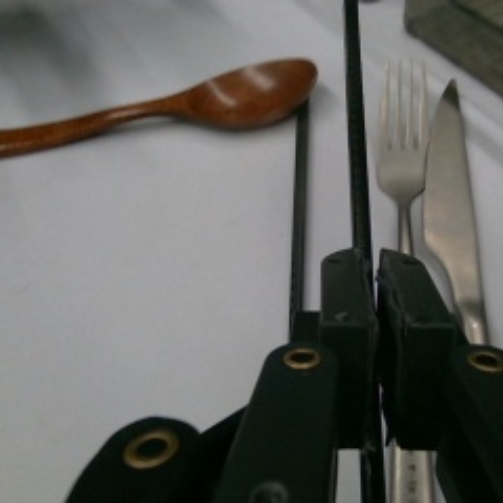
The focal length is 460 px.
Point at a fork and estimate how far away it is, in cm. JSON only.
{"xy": [401, 114], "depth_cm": 22.1}
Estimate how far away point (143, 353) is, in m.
0.168
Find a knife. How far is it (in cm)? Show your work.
Position in the image: (447, 204)
Edges: (424, 216), (472, 211)
Apparent size = √((472 - 424)² + (216 - 211)²) = 48 px
Physical size ≈ 1.9 cm
Distance = focal length · physical size / apparent size = 460 · 1.9 / 48 = 18.2 cm
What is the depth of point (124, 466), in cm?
5.3
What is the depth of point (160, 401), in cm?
15.8
